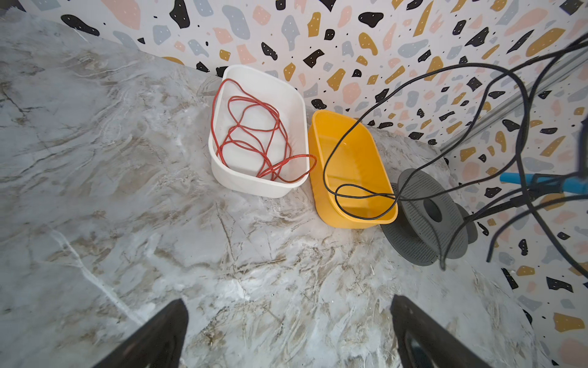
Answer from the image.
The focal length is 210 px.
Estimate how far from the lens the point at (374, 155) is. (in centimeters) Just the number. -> 46.4
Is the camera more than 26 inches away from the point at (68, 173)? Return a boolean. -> false
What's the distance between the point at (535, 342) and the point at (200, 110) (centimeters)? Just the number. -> 91.5
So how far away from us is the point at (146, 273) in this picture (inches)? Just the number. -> 9.9
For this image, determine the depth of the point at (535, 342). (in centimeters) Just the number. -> 50.3
